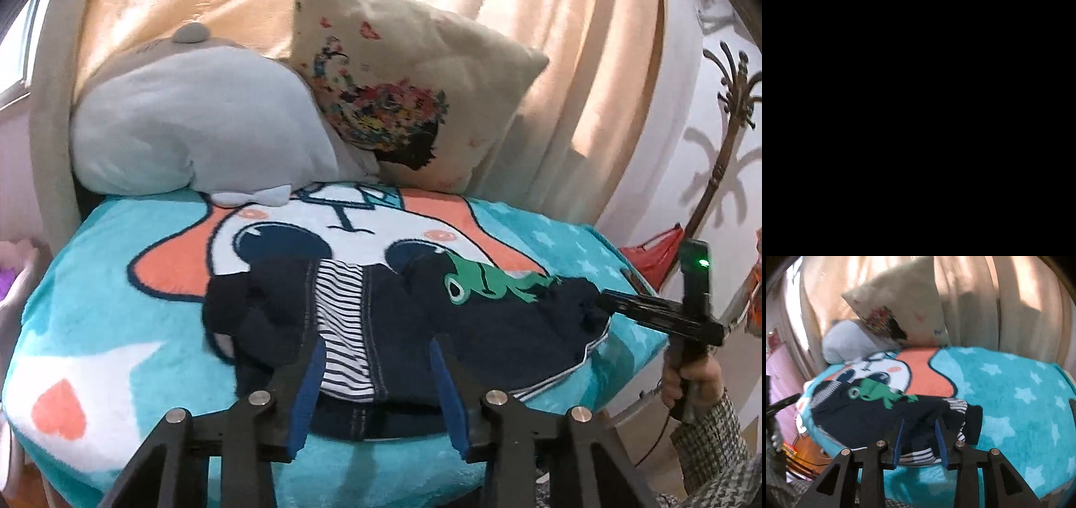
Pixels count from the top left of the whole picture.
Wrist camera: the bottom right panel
Let me know the depth of the blanket seen at <1018, 401>. Give it in cm. Tell me briefly. -> 17.2 cm, roughly.
What's the range from the camera to the pants seen at <875, 417>? Give it in cm. Tell me briefly. -> I'd estimate 19.1 cm.
Roughly how much farther back than point <870, 441> is point <841, 382>? Give it in cm. Tell me briefly. -> By about 19.6 cm.
Range to the striped cuff seen at <957, 407>? Give it in cm. Tell me briefly. -> It's 16.2 cm away.
farther from camera: point <925, 460> or point <964, 314>? Tell me briefly. -> Point <964, 314> lies farther out.
If I'm looking through this camera, how far away is point <969, 479>? Give it in cm. Tell me briefly. -> Close to 4.6 cm.
Who's closer to the camera, point <873, 454> or point <823, 351>? Tell me briefly. -> point <873, 454>
